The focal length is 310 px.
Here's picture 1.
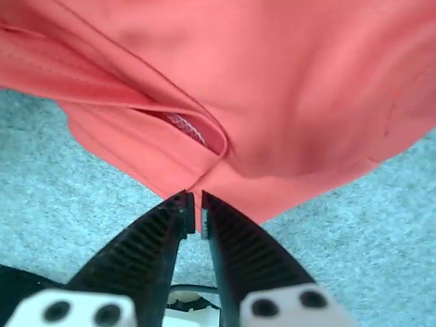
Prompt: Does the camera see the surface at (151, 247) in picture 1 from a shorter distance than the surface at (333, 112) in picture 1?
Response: Yes.

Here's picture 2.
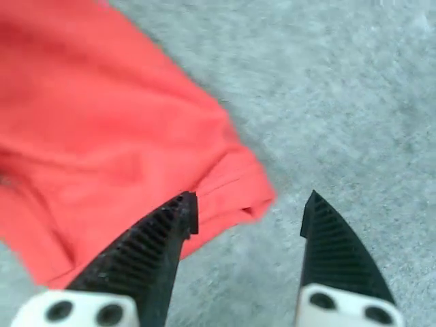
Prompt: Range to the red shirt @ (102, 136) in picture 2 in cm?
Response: Approx. 21.6cm.

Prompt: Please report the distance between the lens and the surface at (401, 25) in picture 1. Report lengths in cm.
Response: Approx. 10.9cm.

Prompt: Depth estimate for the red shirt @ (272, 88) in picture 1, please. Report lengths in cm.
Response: Approx. 12.7cm.

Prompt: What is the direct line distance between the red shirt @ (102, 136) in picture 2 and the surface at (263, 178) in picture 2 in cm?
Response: Approx. 11.9cm.

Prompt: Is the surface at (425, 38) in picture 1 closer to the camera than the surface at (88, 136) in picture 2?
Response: Yes.

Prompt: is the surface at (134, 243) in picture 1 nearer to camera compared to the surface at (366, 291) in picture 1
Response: Yes.

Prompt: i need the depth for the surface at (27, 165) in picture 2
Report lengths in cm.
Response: Approx. 21.7cm.

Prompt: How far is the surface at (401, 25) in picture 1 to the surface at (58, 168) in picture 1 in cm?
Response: Approx. 16.8cm.

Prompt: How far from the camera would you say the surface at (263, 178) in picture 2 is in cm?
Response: Approx. 23.1cm.

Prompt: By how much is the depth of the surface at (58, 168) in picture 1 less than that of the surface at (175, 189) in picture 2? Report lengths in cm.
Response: 6.1cm.

